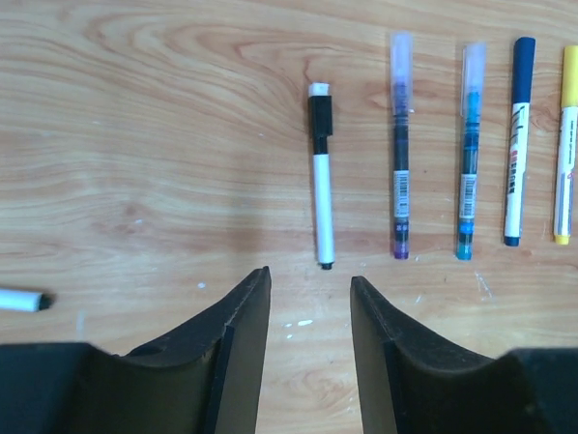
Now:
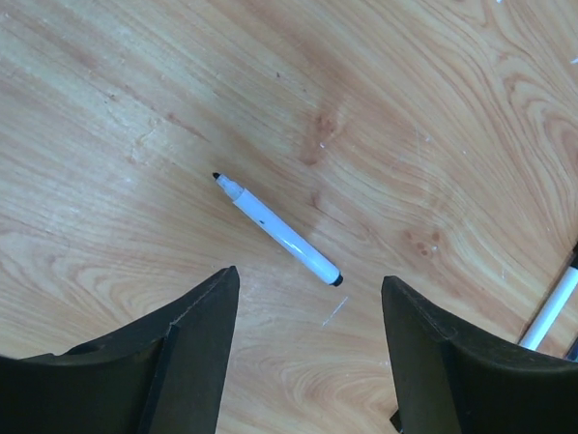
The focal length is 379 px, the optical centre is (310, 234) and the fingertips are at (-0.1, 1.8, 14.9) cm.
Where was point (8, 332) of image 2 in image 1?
out of view
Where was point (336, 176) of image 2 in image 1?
out of view
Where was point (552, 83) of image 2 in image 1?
[144, 3]
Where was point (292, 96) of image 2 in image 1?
out of view
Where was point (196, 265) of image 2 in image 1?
out of view
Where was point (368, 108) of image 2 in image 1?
out of view
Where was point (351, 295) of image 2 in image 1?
[83, 306]
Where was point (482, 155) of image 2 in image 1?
[119, 113]
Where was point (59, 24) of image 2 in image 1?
out of view
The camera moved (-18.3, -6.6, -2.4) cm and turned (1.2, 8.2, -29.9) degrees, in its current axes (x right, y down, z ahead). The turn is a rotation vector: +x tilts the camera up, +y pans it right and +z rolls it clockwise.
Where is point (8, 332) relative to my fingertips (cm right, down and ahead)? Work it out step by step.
In image 1: out of view, so can't triangulate
Estimated depth ≈ 16.7 cm
Right of the camera ≈ -13.5 cm
Down from the camera ≈ 4.4 cm
From the fingertips = (right, down, depth) - fingertips = (-13.5, 4.4, 16.7) - (-0.1, 1.8, 14.9) = (-13.4, 2.6, 1.8) cm
If I closed now, would that point be between the fingertips? no
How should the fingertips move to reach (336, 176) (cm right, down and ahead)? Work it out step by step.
In image 1: out of view, so can't triangulate
Estimated depth ≈ 19.2 cm
Right of the camera = (x - centre x) · depth / focal length = (336 - 310) · 19.2 / 379 = 1.3 cm
Down from the camera = (y - centre y) · depth / focal length = (176 - 234) · 19.2 / 379 = -2.9 cm
From the fingertips = (right, down, depth) - fingertips = (1.3, -2.9, 19.2) - (-0.1, 1.8, 14.9) = (1.4, -4.7, 4.3) cm
If I closed now, would that point be between the fingertips? no
